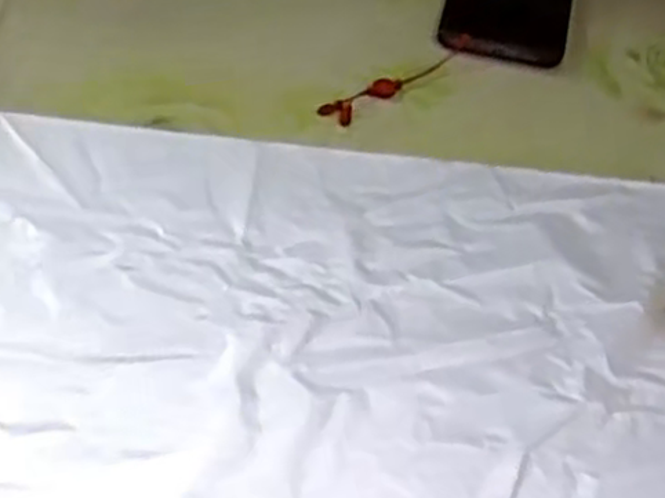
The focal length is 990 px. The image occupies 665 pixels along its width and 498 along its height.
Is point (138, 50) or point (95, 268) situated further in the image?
point (138, 50)

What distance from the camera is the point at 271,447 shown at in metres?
0.418

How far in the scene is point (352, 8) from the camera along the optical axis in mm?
620

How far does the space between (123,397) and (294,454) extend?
0.262 ft

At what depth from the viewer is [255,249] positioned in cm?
48.5

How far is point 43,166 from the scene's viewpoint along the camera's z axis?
1.688 ft

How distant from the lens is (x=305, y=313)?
0.461m

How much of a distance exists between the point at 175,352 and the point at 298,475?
0.271 ft

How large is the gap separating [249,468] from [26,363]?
113 millimetres

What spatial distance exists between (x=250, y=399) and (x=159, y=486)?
5.5cm

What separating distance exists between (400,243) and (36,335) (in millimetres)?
177

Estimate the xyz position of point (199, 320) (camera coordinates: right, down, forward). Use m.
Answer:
(-0.061, 0.033, 0.458)

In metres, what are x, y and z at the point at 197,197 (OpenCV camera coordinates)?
(-0.068, -0.026, 0.507)

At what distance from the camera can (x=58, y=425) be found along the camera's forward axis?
42.4cm

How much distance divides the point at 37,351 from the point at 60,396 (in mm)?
27

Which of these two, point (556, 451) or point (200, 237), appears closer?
point (556, 451)

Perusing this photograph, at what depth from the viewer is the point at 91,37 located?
0.581m

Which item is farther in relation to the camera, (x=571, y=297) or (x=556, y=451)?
(x=571, y=297)

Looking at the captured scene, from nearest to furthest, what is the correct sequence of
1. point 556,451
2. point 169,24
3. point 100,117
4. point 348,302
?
point 556,451, point 348,302, point 100,117, point 169,24

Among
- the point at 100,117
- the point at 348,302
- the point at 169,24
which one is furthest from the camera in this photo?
the point at 169,24

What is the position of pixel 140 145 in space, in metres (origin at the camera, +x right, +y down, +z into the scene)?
(-0.102, -0.055, 0.531)

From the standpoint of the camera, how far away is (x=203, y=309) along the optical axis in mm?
462

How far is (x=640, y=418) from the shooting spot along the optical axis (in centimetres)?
43.6
